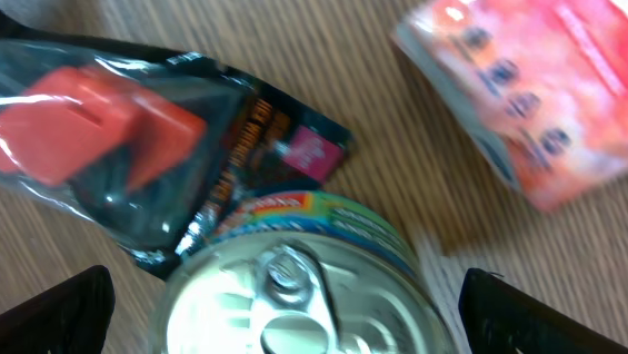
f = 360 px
Which side of centre would the packet at x=140, y=135 appear on in a copy of this photo wrongly mirrored left-to-right once, left or right?
A) left
B) right
=> B
Turned upside down by a half turn, would the image show the packet at x=140, y=135 in its left half?
A) yes
B) no
=> B
